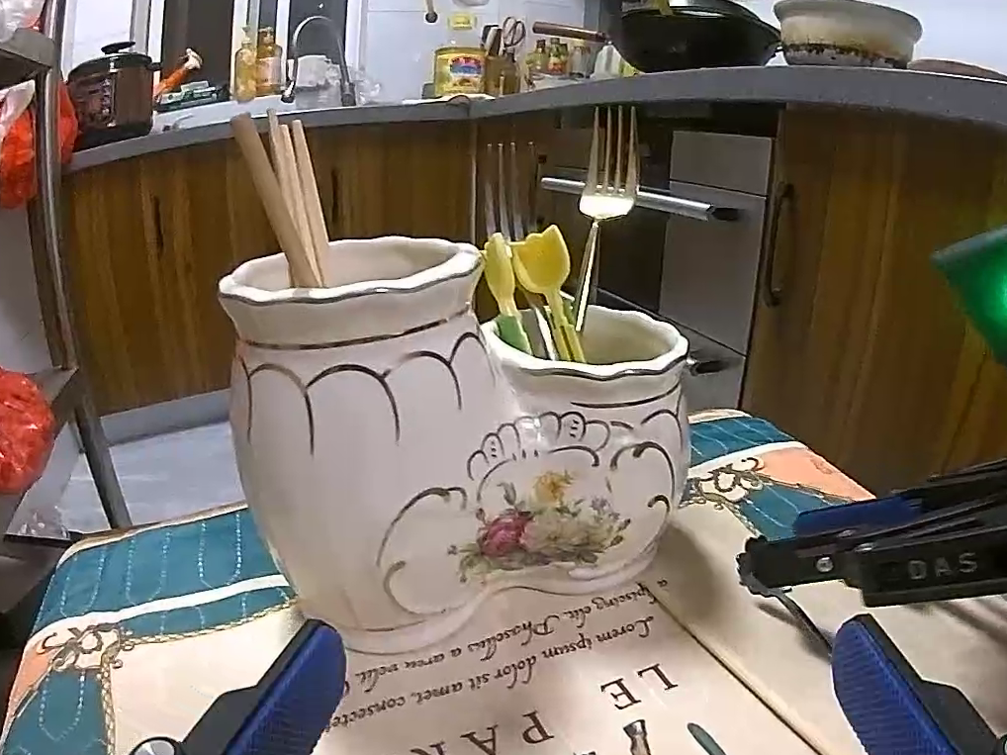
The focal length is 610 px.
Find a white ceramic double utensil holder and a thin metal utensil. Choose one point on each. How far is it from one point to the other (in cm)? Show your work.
White ceramic double utensil holder: at (422, 468), depth ≈ 17.0 cm
Thin metal utensil: at (609, 191), depth ≈ 28.2 cm
Gap in the image plane ≈ 14.8 cm
Depth gap = 28.2 − 17.0 = 11.2 cm
Distance = √(gap in the image plane² + depth gap²) = √(14.8² + 11.2²) = 18.6 cm
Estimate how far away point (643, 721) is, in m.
0.188
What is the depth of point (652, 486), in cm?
21.9
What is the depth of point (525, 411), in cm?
20.1
